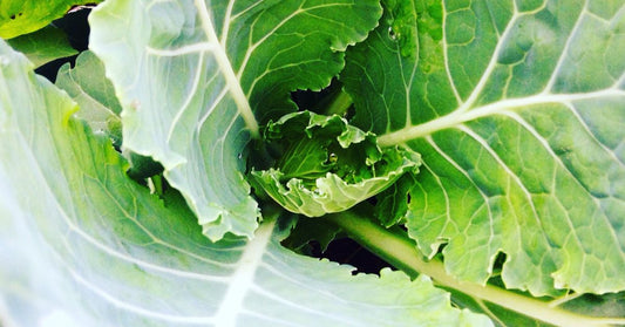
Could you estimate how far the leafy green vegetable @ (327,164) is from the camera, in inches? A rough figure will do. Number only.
23

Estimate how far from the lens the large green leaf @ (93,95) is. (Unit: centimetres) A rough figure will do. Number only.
62

